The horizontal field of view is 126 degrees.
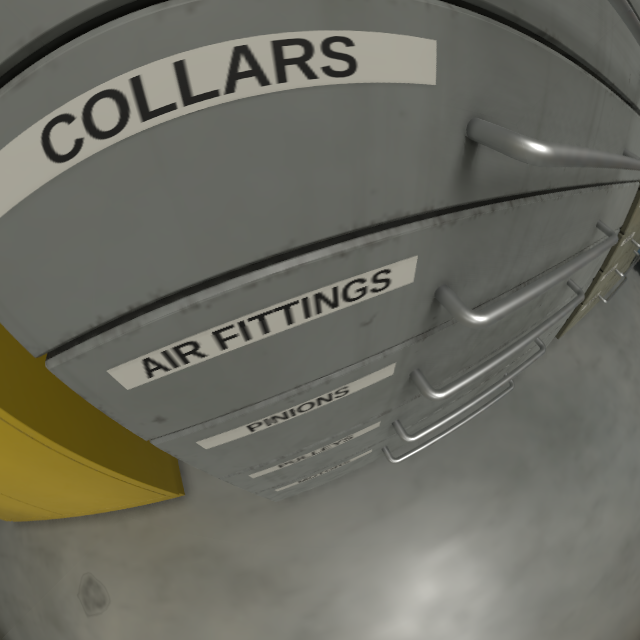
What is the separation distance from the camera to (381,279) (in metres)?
0.153

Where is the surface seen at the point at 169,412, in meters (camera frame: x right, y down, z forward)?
(-0.096, 0.059, 0.162)

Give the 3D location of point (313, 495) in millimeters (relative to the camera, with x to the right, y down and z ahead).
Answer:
(-16, 427, 617)

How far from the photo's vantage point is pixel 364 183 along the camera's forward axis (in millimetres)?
108

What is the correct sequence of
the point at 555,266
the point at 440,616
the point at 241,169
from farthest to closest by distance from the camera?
the point at 440,616 → the point at 555,266 → the point at 241,169

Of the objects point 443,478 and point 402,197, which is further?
point 443,478

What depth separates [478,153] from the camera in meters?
0.115

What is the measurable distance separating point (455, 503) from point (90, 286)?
783 mm

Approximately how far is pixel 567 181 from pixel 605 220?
0.234m

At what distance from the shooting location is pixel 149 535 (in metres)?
0.534

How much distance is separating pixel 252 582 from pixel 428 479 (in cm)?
50.2

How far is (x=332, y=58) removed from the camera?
6.6 centimetres

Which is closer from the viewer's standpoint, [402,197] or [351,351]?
[402,197]

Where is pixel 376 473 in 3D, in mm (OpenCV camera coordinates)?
(140, 380, 639)

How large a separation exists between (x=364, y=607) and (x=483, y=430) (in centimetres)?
55.0

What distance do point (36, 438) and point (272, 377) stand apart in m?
0.411

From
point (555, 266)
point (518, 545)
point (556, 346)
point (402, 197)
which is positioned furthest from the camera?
point (556, 346)

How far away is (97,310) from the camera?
0.313ft

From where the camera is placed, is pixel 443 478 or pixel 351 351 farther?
pixel 443 478

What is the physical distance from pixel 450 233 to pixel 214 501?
0.775m

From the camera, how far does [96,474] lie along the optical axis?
14.72 inches

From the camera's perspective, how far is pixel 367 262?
5.52 inches

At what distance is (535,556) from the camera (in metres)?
0.408
